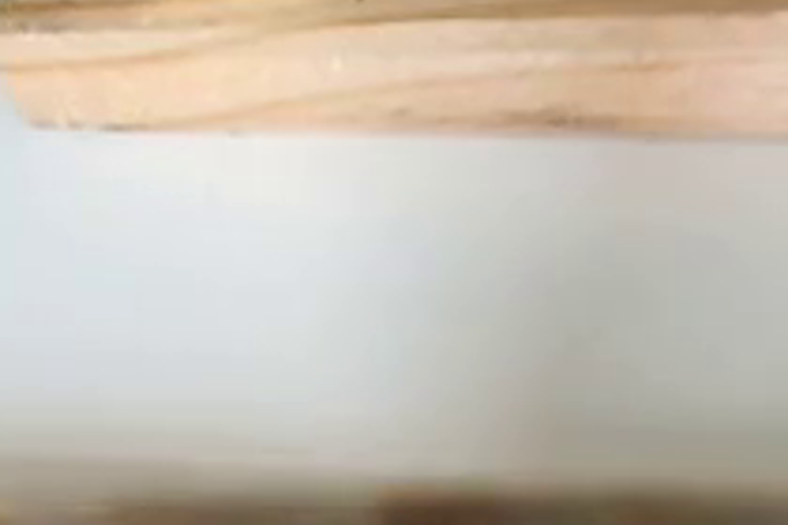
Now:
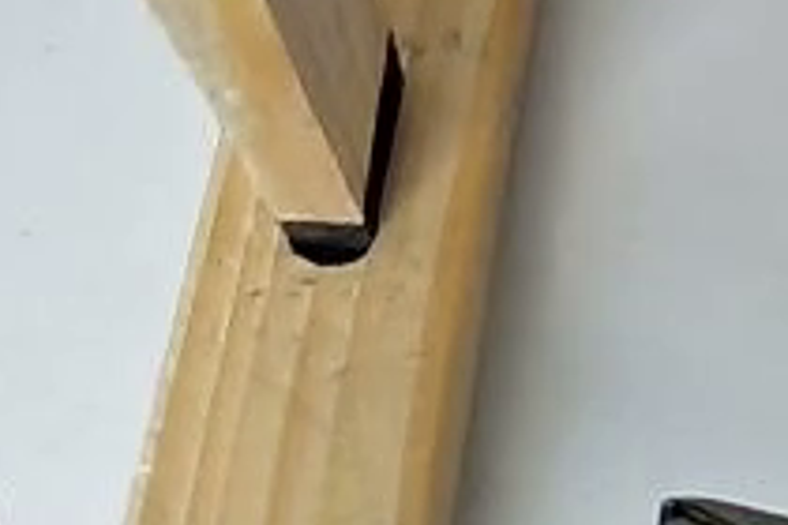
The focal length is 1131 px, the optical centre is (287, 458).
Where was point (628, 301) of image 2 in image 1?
out of view
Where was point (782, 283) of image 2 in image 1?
out of view
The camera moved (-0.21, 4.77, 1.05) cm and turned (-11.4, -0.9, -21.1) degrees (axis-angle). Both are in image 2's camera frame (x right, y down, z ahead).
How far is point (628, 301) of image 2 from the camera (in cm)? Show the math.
Same point in image 1: out of view, so can't triangulate
Depth ≈ 15.3 cm
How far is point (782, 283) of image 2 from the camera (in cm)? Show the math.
Same point in image 1: out of view, so can't triangulate
Depth ≈ 15.1 cm
